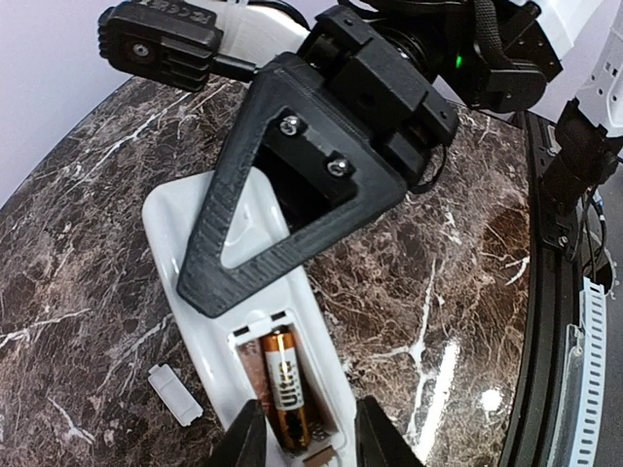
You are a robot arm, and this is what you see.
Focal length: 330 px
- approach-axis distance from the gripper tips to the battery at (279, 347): 1.9 centimetres.
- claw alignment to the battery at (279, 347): Left: 1.0 centimetres; up: 1.0 centimetres.
